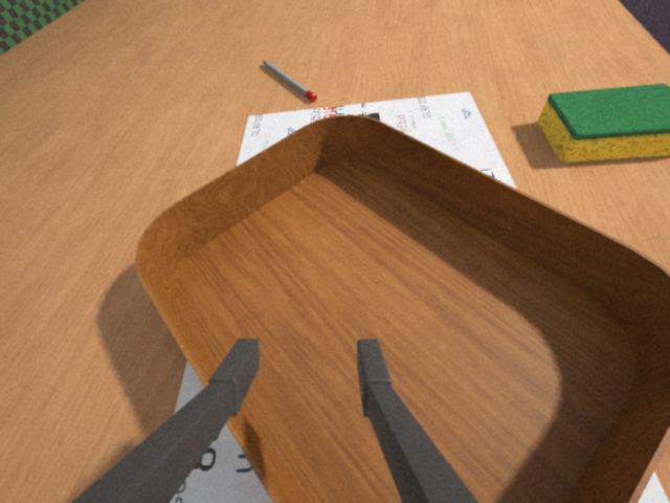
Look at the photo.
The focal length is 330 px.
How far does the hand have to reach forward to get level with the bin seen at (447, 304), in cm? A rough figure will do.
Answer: 9
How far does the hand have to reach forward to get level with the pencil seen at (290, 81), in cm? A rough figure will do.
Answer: 32
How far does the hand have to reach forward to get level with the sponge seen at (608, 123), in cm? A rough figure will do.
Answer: 16
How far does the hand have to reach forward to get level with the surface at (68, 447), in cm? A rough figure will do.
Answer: 6
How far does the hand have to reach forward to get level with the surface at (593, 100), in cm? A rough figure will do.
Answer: 18
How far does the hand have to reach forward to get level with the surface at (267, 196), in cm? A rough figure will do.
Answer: 17
